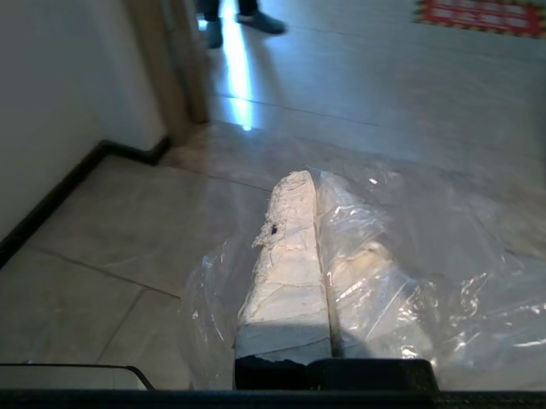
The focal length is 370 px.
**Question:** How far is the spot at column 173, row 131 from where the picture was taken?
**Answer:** roughly 45.9 inches

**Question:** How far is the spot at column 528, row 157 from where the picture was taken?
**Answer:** roughly 46.3 inches

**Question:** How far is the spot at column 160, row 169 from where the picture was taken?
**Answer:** roughly 44.2 inches

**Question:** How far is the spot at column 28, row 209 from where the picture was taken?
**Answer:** roughly 38.2 inches

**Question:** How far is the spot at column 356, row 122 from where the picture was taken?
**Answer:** roughly 50.8 inches

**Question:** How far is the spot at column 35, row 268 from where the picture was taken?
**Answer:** roughly 36.0 inches

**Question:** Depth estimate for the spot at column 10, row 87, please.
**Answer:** roughly 33.0 inches

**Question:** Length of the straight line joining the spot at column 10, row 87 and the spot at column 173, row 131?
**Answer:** roughly 17.1 inches

